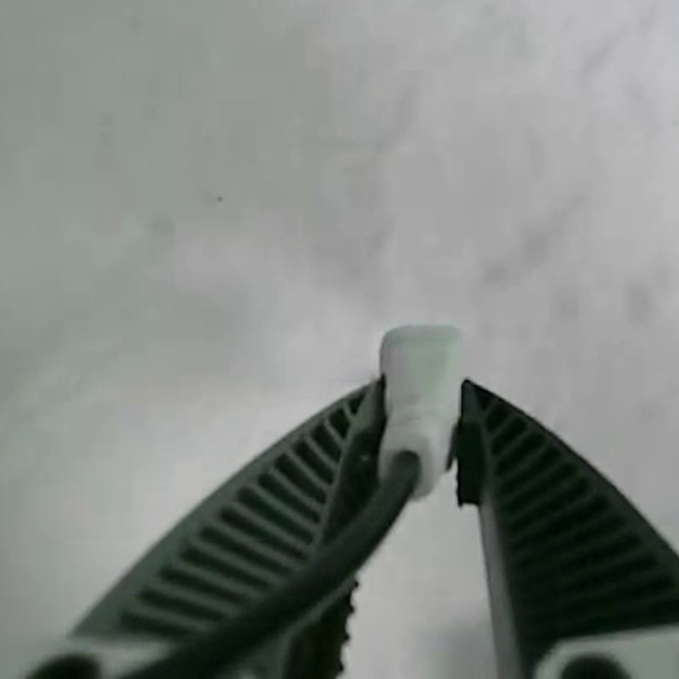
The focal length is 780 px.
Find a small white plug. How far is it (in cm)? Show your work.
Location: (420, 365)
Edges: (386, 412), (458, 412)
Size in the image = 458 - 386 = 72 px
Physical size ≈ 1.2 cm
Distance from the camera = focal length · physical size / size in the image = 780 · 1.2 / 72 = 13.0 cm
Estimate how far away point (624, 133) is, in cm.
17.8
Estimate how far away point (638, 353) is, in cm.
17.8
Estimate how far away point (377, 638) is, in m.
0.163
